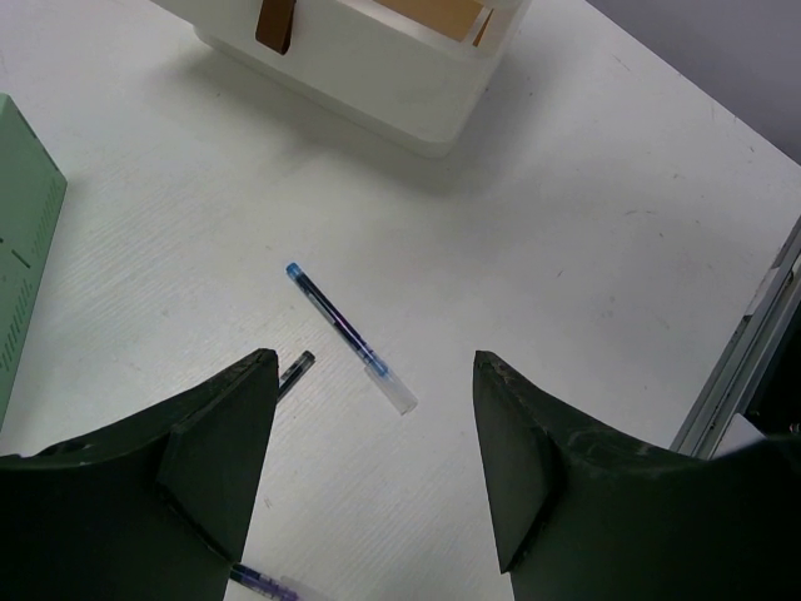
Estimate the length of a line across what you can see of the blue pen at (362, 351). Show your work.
Physical span ~ 14.3 cm
Edges: (288, 265), (411, 409)
Span in pixels = sqrt((411 - 288)**2 + (409 - 265)**2) = 189 px
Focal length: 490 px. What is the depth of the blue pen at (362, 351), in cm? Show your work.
Depth = focal length * physical span / span in pixels = 490 * 14.3 / 189 = 37.1 cm
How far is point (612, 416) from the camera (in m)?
0.392
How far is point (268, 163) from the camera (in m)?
0.416
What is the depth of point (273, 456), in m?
0.330
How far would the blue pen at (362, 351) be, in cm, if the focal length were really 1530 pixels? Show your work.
Depth = focal length * physical span / span in pixels = 1530 * 14.3 / 189 = 115.8 cm
